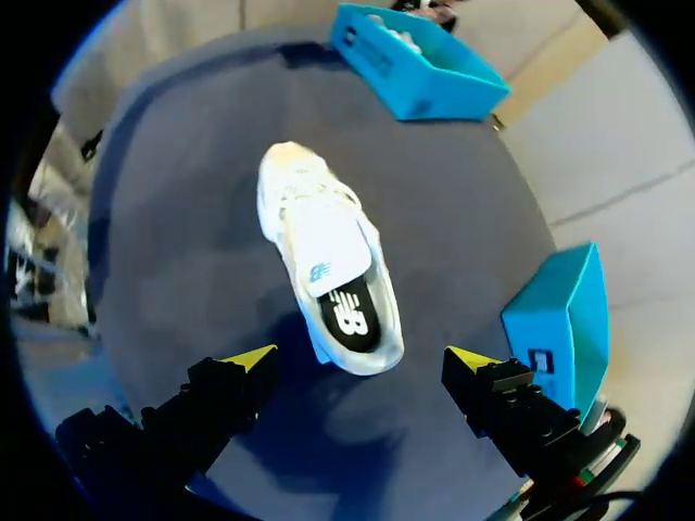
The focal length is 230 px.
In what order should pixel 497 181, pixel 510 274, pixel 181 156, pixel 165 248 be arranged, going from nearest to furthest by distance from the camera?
pixel 165 248 → pixel 181 156 → pixel 510 274 → pixel 497 181

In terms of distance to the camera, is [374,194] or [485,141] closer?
[374,194]

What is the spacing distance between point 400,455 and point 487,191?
51.2cm

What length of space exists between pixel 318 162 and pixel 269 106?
0.706 ft

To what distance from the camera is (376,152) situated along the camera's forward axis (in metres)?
0.344

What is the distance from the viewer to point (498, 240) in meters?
0.388

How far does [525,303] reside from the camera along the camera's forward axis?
330mm

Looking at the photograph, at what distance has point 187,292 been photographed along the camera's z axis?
0.230 m

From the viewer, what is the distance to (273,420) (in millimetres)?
231

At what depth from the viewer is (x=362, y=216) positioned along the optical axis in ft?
0.699

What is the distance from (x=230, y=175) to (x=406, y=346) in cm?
35.0

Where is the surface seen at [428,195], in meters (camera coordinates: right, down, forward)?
(0.110, -0.118, 0.355)

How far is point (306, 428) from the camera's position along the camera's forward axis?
9.46 inches

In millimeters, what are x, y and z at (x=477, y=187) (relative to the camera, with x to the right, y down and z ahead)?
(231, -160, 398)

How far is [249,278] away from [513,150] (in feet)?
6.049

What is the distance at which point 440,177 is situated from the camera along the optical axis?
37.2 centimetres

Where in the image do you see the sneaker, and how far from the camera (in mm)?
(327, 272), 183 mm

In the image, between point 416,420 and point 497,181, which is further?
point 497,181

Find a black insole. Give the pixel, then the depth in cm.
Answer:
(350, 315), 24.6 cm
